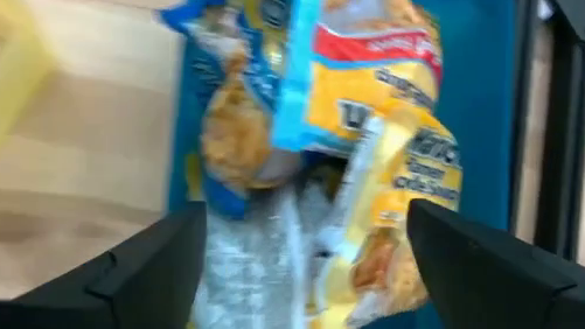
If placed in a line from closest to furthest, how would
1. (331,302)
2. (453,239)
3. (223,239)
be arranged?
(453,239) < (331,302) < (223,239)

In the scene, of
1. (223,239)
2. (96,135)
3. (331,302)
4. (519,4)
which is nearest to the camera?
(331,302)

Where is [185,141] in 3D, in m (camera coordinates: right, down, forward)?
(-0.054, -0.012, 0.191)

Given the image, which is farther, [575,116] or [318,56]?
[575,116]

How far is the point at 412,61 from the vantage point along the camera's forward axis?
196mm

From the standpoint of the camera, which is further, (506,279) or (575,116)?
(575,116)

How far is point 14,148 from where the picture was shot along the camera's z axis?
221 mm

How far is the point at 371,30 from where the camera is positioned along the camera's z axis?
187 mm

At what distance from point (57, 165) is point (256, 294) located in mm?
144

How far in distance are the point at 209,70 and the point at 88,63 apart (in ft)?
0.333

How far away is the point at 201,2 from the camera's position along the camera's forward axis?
17.6 centimetres

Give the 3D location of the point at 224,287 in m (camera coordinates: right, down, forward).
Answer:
(-0.034, 0.061, 0.190)

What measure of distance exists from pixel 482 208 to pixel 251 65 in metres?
0.164

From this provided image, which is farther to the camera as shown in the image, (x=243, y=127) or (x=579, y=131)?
(x=579, y=131)

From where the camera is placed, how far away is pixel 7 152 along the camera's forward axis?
0.722 feet

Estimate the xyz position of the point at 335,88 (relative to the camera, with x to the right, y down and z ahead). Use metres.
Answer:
(0.020, -0.036, 0.180)

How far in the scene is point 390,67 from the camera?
7.51 inches

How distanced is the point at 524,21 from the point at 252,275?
27.0cm

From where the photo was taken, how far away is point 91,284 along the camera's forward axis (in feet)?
0.201

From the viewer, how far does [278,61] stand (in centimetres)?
18.2

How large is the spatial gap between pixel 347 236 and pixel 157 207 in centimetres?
12.8

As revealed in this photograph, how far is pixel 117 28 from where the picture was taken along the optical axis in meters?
0.237

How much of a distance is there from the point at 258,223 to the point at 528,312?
0.472 feet
